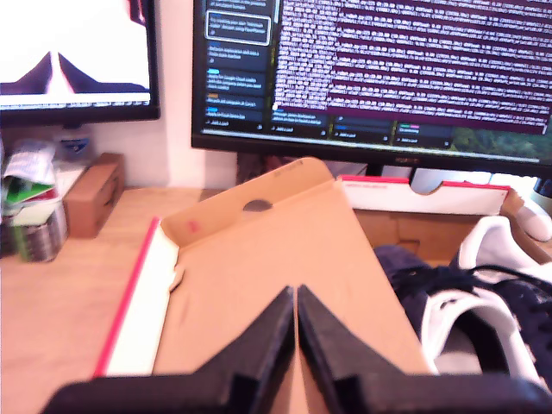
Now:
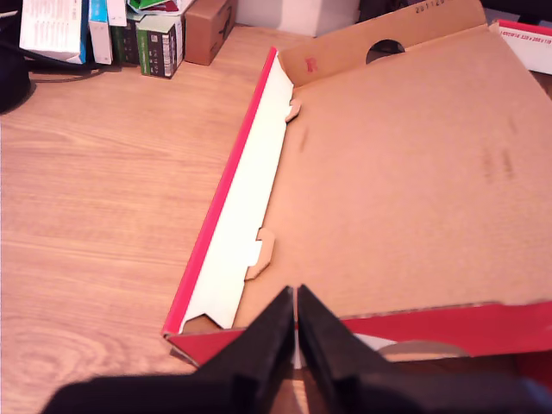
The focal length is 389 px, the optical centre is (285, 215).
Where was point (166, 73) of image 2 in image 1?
[47, 258]
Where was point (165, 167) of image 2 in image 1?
[39, 372]
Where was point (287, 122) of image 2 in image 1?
[171, 291]
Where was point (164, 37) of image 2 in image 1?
[41, 227]
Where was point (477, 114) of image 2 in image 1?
[325, 277]
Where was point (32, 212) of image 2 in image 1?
out of view
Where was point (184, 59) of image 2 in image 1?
[68, 237]
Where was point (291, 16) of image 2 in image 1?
[180, 173]
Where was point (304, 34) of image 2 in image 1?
[193, 186]
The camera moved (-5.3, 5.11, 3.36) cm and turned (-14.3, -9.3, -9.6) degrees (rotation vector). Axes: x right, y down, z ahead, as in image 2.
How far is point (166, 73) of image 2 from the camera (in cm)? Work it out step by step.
In image 1: (47, 258)
Lens distortion: small
With the camera's turn undone = (47, 258) rotated by (14.3, 9.3, 9.6) degrees = (128, 128)
Shift in y = 128 − 73 = 55 px
Pixels from centre = 128 − 215 = -87 px
Depth = (focal length × move down − pixels from centre × move ahead) / shift = (389 × 5.11 − (-87) × 3.36) / 55 = (1987.79 − (-292.32)) / 55 = 2280.11 / 55 = 41.5 cm
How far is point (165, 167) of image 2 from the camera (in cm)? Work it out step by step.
In image 1: (39, 372)
Lens distortion: small
With the camera's turn undone = (39, 372) rotated by (14.3, 9.3, 9.6) degrees = (118, 228)
Shift in y = 228 − 167 = 61 px
Pixels from centre = 228 − 215 = 13 px
Depth = (focal length × move down − pixels from centre × move ahead) / shift = (389 × 5.11 − 13 × 3.36) / 61 = (1987.79 − 43.68) / 61 = 1944.11 / 61 = 31.9 cm
